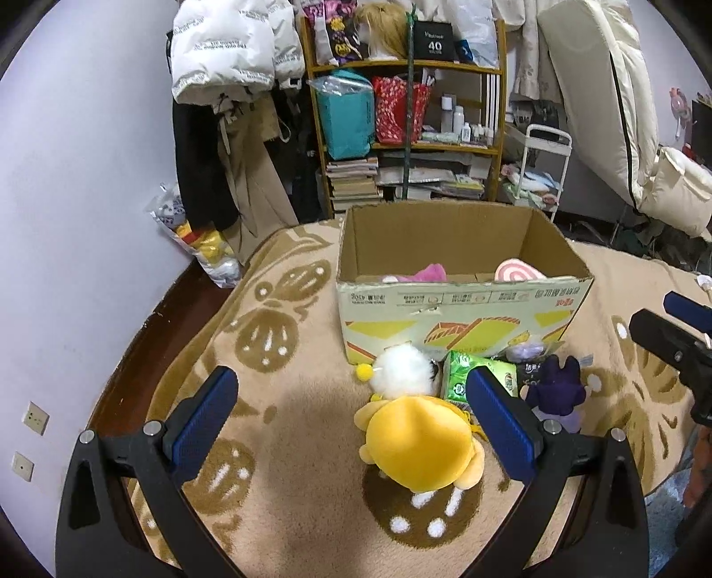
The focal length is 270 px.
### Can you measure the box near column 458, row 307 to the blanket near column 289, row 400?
19.2 cm

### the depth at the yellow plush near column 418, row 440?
17.8 cm

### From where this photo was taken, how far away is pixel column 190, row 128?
64.6 cm

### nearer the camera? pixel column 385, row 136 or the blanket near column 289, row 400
the blanket near column 289, row 400

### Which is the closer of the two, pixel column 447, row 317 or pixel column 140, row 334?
pixel column 447, row 317

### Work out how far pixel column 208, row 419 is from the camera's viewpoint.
7.6 cm

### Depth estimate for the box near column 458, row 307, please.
20.9 cm

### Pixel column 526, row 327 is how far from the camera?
22.7 cm

